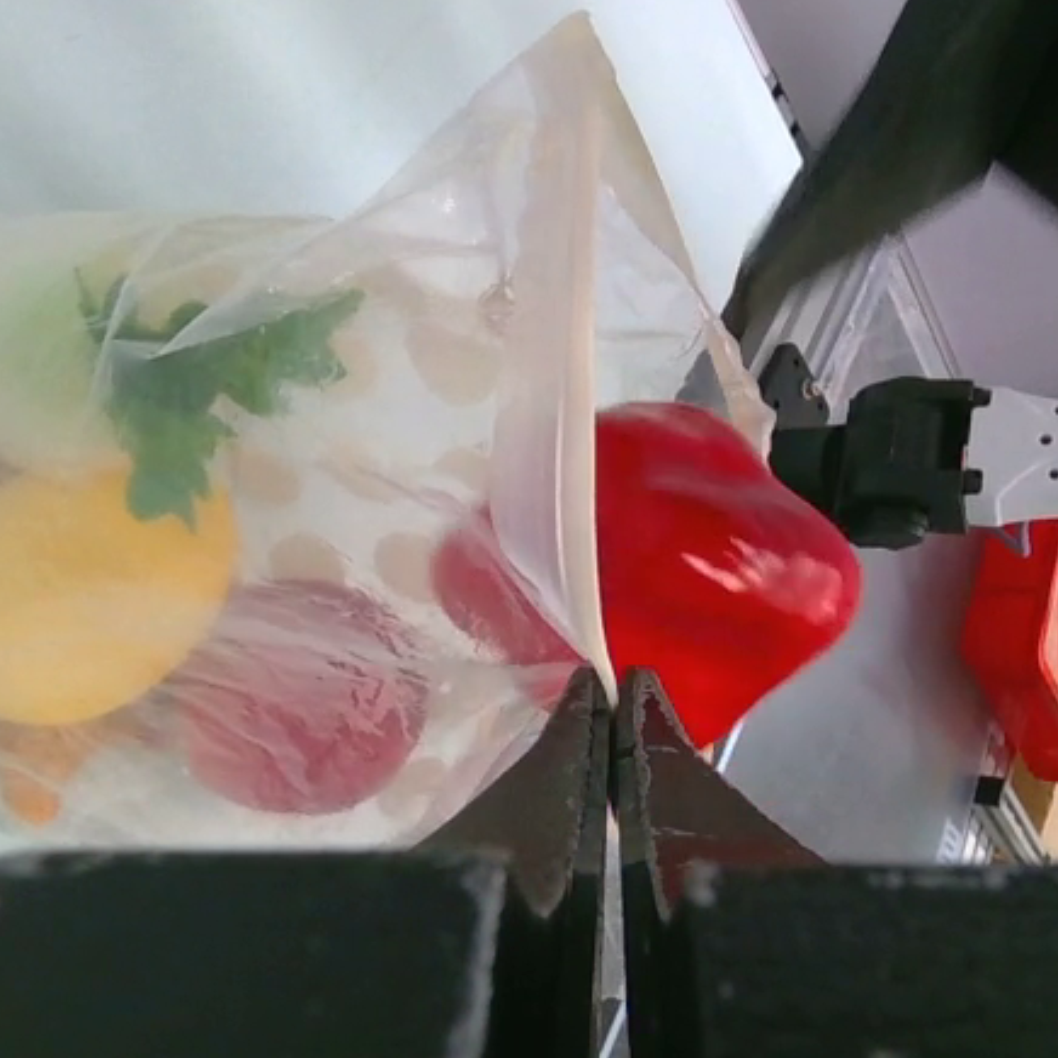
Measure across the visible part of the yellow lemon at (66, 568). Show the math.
True span ≈ 7.4 cm
Edge pixels: (66, 484), (66, 724)
Apparent span = 724 - 484 = 240 px
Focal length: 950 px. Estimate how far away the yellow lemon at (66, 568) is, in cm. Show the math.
Depth = focal length × true span / apparent span = 950 × 7.4 / 240 = 29.3 cm
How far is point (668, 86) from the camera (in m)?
0.552
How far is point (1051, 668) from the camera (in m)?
0.806
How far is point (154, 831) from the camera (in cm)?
29.9
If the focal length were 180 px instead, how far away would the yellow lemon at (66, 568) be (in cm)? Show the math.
Depth = focal length × true span / apparent span = 180 × 7.4 / 240 = 5.5 cm
